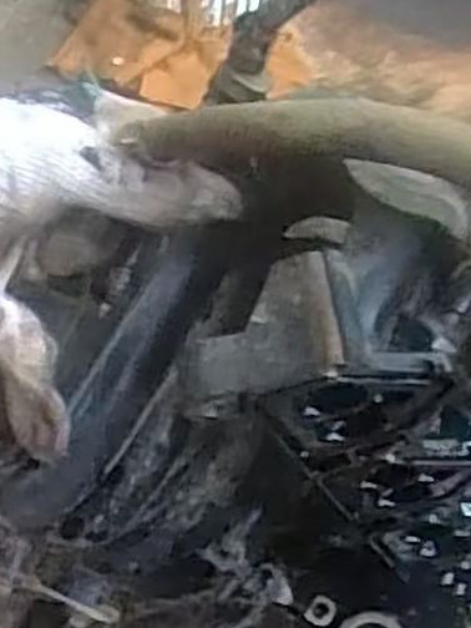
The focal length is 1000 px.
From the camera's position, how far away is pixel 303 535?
1.927 feet

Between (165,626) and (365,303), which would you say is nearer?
(365,303)

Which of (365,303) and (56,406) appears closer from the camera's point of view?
(365,303)

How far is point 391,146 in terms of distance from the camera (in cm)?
28.1

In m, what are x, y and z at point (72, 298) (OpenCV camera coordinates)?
(-0.083, -0.008, 0.501)

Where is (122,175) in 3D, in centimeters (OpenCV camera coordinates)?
(-4.4, -5.4, 38.3)

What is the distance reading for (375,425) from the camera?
338 mm

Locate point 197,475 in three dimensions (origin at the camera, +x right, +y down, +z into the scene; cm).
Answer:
(-1.9, 8.0, 49.7)

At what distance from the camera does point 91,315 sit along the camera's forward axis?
0.522 meters

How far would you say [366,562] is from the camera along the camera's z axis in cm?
58.9

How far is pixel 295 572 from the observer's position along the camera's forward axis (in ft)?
1.958

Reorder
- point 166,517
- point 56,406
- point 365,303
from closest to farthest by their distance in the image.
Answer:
1. point 365,303
2. point 56,406
3. point 166,517

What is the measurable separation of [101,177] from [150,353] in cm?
8.0

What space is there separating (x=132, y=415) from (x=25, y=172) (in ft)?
0.371

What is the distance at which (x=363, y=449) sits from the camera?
1.160ft

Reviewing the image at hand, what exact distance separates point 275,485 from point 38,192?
0.841 ft

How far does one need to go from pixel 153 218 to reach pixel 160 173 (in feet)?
0.058

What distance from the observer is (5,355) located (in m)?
0.410

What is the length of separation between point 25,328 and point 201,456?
0.389 ft

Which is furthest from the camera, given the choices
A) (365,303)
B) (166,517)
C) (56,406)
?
(166,517)

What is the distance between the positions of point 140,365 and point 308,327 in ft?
0.430

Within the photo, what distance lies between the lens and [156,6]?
1073mm
